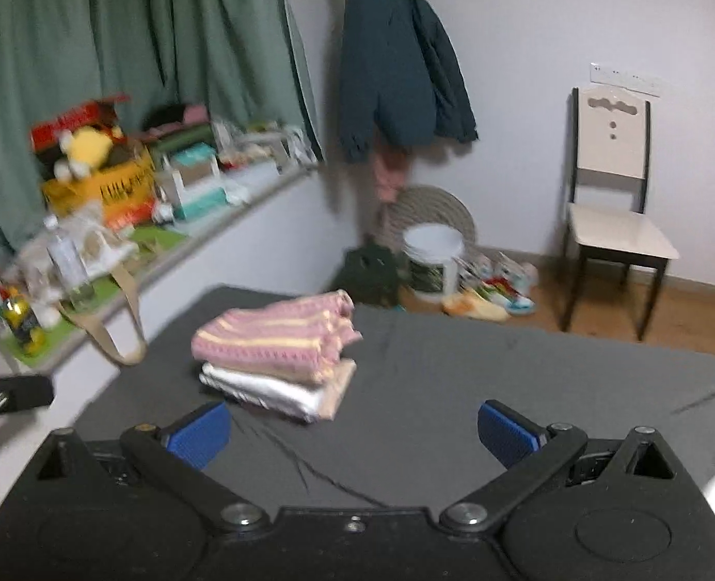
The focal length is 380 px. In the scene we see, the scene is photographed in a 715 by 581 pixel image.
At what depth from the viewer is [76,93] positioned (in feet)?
3.202

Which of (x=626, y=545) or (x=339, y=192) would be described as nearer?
(x=626, y=545)

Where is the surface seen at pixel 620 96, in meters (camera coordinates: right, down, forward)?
(1.070, -0.816, 1.160)

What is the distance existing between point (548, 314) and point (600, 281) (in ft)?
1.479

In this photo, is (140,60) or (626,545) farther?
(140,60)

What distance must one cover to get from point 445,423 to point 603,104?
146.9cm

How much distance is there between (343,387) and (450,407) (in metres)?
0.177

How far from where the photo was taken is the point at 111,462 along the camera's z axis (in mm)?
72

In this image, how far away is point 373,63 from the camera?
1.134 metres

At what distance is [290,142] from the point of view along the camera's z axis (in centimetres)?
131.1

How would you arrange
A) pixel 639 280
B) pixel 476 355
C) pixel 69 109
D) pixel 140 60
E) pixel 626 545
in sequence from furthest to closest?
pixel 639 280 > pixel 140 60 > pixel 69 109 > pixel 476 355 > pixel 626 545

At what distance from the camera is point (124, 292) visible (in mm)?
744

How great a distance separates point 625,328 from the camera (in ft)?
4.354

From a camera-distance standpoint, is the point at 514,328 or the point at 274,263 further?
the point at 274,263

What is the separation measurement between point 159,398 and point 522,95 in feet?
5.488

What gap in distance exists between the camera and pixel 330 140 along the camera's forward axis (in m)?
1.577

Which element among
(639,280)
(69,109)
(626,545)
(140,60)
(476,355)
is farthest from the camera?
(639,280)

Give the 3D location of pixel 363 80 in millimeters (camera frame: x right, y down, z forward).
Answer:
(20, -698, 1148)

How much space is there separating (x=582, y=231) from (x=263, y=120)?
1242 millimetres

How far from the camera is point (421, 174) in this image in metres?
1.777

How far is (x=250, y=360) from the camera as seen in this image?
57.7cm

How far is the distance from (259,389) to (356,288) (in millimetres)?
932

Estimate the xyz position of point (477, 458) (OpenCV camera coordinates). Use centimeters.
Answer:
(16.3, 22.5, 47.0)
